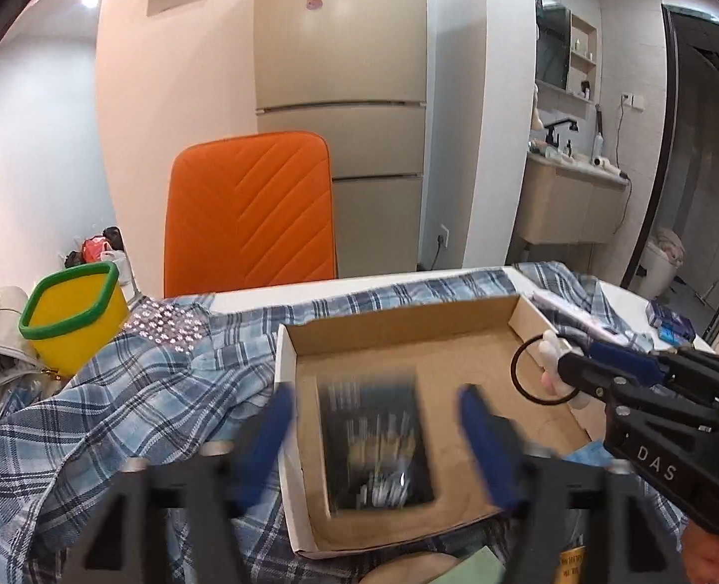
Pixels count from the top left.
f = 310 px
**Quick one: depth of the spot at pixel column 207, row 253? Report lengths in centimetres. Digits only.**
54.5

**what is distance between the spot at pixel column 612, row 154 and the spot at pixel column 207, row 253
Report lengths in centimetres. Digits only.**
216.2

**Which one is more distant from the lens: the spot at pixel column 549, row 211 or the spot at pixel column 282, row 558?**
spot at pixel column 549, row 211

